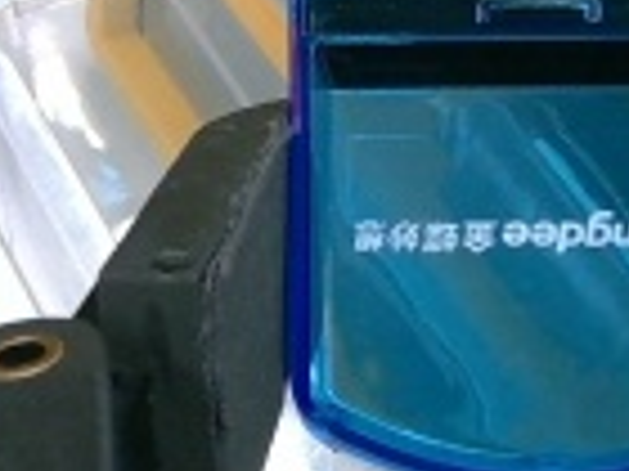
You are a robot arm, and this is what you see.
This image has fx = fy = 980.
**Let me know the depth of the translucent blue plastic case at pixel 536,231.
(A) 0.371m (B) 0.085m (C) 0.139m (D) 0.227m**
B

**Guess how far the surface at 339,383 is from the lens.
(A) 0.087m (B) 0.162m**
A

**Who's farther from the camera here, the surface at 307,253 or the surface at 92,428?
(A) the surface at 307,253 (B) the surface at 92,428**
A

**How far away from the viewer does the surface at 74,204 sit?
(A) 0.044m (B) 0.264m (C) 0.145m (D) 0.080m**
C

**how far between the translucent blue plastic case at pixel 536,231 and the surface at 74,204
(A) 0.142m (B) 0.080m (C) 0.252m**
B

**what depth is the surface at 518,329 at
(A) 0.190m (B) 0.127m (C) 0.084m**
C

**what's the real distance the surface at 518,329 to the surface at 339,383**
0.016m

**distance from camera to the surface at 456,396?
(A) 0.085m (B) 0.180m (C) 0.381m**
A

